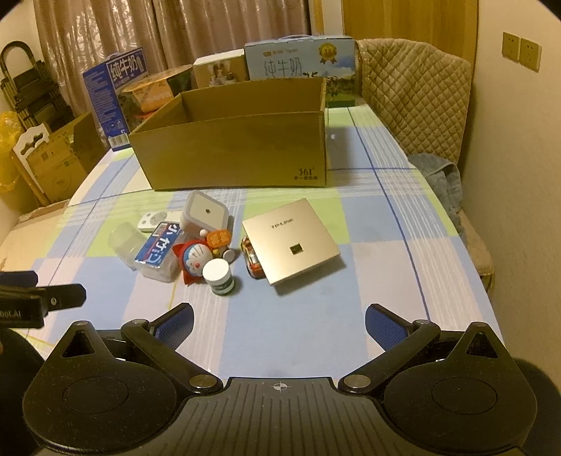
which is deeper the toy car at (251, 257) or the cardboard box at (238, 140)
The cardboard box.
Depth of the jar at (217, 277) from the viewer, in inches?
10.9 inches.
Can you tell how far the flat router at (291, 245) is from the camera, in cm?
29.2 centimeters.
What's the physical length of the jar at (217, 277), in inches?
1.7 inches.
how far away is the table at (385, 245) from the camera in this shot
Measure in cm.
31.7 centimeters.
